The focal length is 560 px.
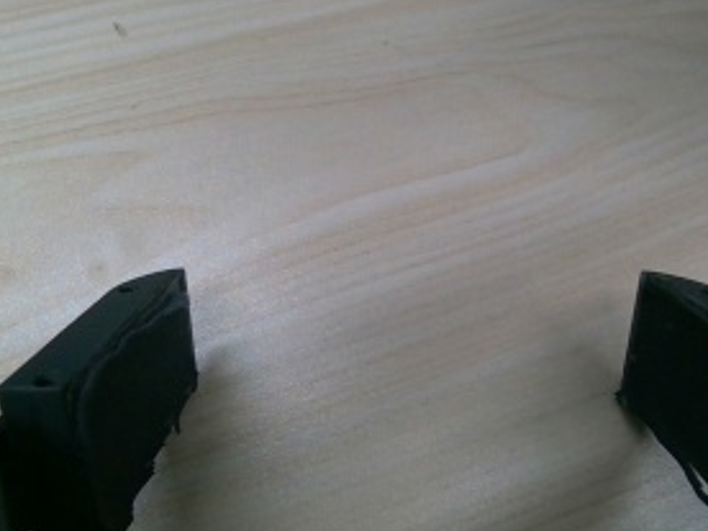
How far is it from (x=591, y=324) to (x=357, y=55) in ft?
0.292

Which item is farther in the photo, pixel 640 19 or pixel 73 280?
pixel 640 19

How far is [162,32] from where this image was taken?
0.151 metres

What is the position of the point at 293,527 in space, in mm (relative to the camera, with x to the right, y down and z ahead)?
(-10, 43, 90)

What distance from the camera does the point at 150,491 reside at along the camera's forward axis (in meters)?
0.093

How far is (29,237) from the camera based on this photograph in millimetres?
118

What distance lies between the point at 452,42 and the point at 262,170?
6.3 centimetres

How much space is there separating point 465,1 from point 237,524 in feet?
0.469

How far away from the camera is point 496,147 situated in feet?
0.424

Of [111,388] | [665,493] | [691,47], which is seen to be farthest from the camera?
[691,47]

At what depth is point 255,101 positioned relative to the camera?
138mm

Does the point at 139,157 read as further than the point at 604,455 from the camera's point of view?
Yes

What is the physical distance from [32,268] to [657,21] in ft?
0.550

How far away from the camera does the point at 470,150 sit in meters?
0.129

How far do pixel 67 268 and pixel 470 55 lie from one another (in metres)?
0.109

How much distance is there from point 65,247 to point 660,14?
0.163 metres

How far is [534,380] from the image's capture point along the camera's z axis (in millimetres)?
101

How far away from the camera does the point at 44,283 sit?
0.370ft

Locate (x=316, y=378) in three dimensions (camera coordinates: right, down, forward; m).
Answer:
(-0.007, 0.021, 0.102)

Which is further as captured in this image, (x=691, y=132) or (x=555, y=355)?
(x=691, y=132)

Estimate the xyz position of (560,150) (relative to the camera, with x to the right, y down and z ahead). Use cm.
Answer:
(4.8, -2.7, 12.9)

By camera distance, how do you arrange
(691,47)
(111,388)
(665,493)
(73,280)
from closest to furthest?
1. (111,388)
2. (665,493)
3. (73,280)
4. (691,47)

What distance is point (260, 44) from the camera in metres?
0.148
